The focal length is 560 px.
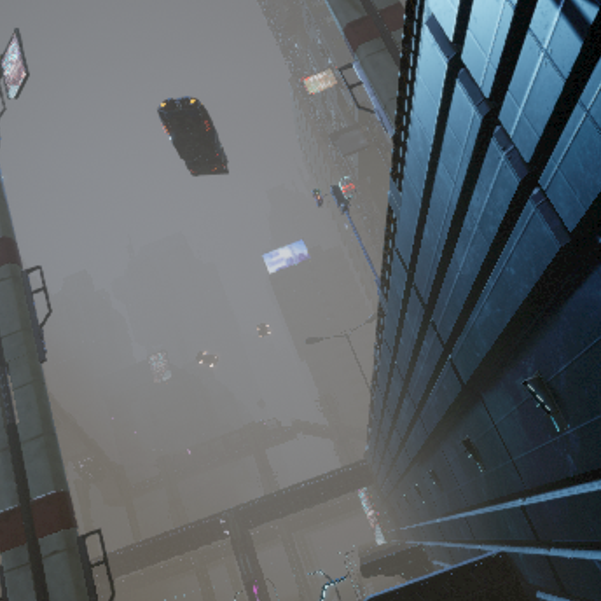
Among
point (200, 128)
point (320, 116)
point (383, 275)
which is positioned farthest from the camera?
point (320, 116)

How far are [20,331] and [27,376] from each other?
1570 millimetres

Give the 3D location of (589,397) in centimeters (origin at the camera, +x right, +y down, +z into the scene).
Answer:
(362, 127, 723)

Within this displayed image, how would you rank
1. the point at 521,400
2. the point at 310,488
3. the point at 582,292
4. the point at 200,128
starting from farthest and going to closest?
the point at 310,488
the point at 200,128
the point at 521,400
the point at 582,292

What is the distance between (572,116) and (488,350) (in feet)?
15.9

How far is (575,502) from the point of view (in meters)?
8.16

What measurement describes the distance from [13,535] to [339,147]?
47.9 metres

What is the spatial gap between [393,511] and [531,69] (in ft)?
129

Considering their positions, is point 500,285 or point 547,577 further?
point 547,577

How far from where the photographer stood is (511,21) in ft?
19.3

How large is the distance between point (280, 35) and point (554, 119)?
83499mm

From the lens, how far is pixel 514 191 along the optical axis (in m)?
6.90

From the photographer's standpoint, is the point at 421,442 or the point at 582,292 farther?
the point at 421,442

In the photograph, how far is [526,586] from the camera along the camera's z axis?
503 inches

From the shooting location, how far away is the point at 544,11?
5.35m

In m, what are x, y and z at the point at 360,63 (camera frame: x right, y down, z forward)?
(1.96, -7.94, 20.36)

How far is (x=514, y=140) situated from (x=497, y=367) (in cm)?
472

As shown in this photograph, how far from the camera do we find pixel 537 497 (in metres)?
9.85

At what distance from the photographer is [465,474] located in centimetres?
1510

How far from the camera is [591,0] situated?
4761 mm

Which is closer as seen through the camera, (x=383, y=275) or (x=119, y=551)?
(x=383, y=275)

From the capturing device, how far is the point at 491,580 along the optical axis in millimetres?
12649

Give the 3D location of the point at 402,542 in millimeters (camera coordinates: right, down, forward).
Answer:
(7462, 18053, 40189)
